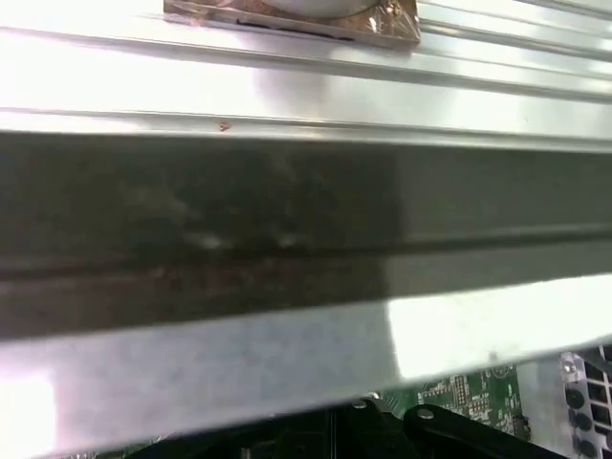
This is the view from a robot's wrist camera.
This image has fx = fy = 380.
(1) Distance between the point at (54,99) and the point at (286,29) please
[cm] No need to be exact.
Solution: Around 13cm.
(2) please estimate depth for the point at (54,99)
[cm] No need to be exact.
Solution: Around 18cm.
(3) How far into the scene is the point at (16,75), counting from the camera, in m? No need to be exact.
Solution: Around 0.18m.
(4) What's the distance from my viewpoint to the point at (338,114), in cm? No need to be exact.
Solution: Around 23cm.
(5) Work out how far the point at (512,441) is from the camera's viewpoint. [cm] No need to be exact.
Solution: Around 9cm.
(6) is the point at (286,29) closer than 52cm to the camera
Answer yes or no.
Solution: Yes.
